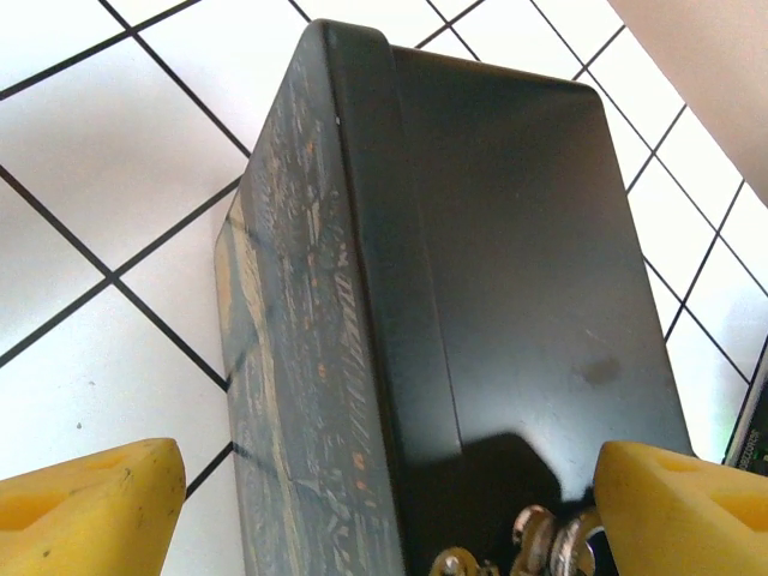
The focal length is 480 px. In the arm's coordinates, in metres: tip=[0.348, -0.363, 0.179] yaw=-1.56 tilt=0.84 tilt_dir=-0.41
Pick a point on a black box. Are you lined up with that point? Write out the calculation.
Black box: pixel (441, 330)
Going straight down, the gripper lands at: (388, 463)
Offset right in the picture ≈ 0.006 m
Offset up in the picture ≈ 0.025 m
Picture right, in the arm's axes = (cos(yaw), sin(yaw)) = (cos(-1.56), sin(-1.56)) = (0.011, -1.000)
Picture up, in the arm's axes = (-sin(yaw), cos(yaw)) = (1.000, 0.011)
Move = offset right × picture right + offset up × picture up = 0.006 × (0.011, -1.000) + 0.025 × (1.000, 0.011) = (0.025, -0.006) m
Target = tip + move = (0.348, -0.363) + (0.025, -0.006) = (0.373, -0.369) m
Length of the move = √(0.025² + (-0.006)²) = 0.026 m
Lined up (within 0.02 m)? 0.026 ≥ 0.02, so no
